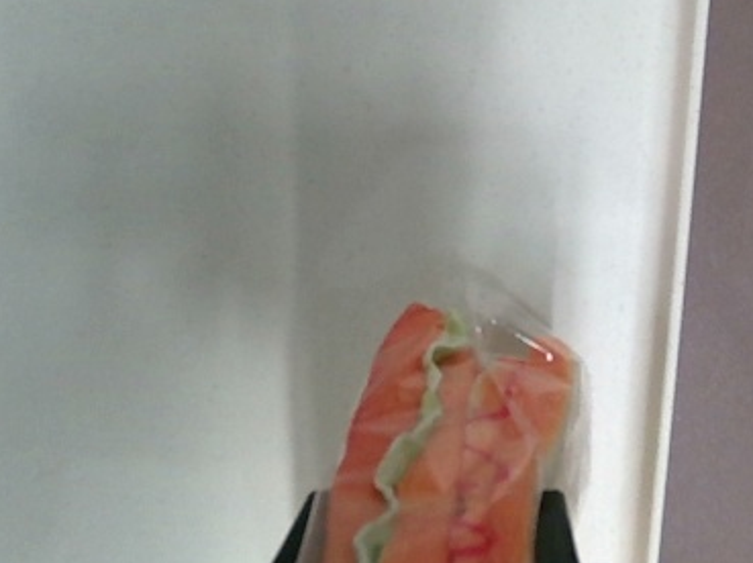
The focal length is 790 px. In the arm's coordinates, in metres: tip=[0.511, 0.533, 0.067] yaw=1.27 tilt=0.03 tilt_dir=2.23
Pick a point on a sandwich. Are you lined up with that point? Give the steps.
Sandwich: pixel (443, 521)
Going straight down, the gripper lands at: (441, 525)
Offset right in the image ≈ 0.001 m
Offset up in the image ≈ 0.009 m
Image right, in the arm's axes = (cos(yaw), sin(yaw)) = (cos(1.27), sin(1.27)) = (0.296, 0.955)
Image up, in the arm's axes = (-sin(yaw), cos(yaw)) = (-0.955, 0.296)
Move = offset right × image right + offset up × image up = 0.001 × (0.296, 0.955) + 0.009 × (-0.955, 0.296) = (-0.008, 0.004) m
Goal = tip + move = (0.511, 0.533) + (-0.008, 0.004) = (0.503, 0.537) m
Length of the move = √((-0.008)² + 0.004²) = 0.009 m
Lined up (within 0.02 m)? 0.009 < 0.02, so yes
